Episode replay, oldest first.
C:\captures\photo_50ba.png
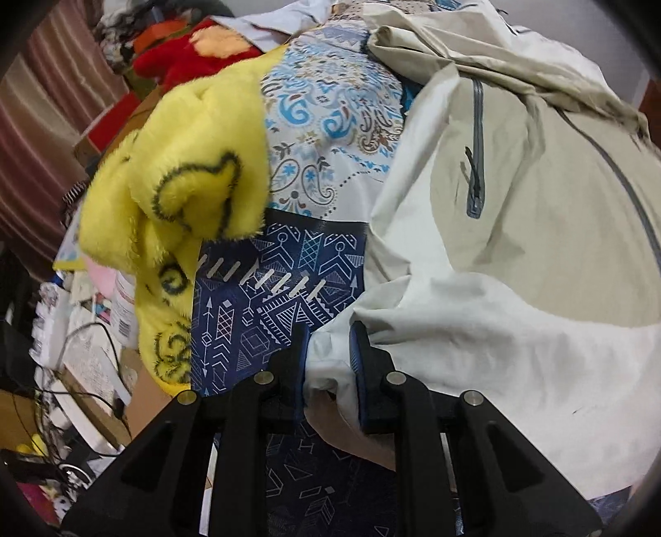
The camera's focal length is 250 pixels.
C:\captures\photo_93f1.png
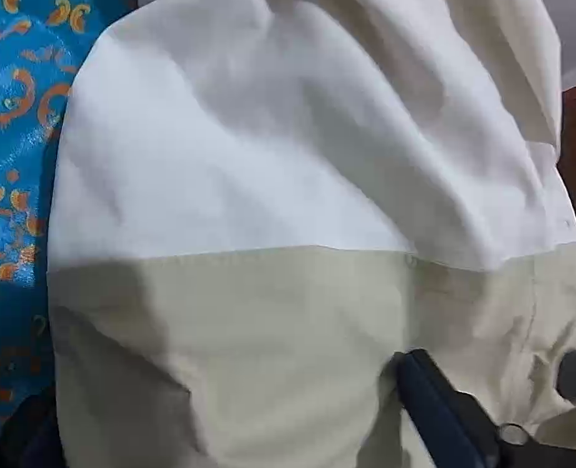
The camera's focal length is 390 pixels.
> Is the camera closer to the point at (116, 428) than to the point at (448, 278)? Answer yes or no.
yes
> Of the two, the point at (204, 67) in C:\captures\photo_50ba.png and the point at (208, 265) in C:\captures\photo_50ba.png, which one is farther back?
the point at (204, 67) in C:\captures\photo_50ba.png
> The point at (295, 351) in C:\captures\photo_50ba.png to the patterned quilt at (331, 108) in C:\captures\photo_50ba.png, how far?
approximately 14.9 centimeters
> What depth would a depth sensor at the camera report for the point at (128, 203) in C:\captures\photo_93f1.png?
approximately 7.9 centimeters
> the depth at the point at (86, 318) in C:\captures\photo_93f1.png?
approximately 7.6 centimeters
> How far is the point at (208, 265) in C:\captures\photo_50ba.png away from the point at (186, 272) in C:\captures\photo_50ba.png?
approximately 2.0 centimeters
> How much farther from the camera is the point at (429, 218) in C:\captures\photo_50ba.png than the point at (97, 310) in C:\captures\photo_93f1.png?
5.2 centimeters
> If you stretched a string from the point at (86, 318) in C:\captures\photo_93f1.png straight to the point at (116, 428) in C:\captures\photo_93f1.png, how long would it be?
approximately 2.6 centimeters
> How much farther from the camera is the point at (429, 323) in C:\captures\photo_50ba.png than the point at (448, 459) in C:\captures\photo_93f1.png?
2.7 centimeters
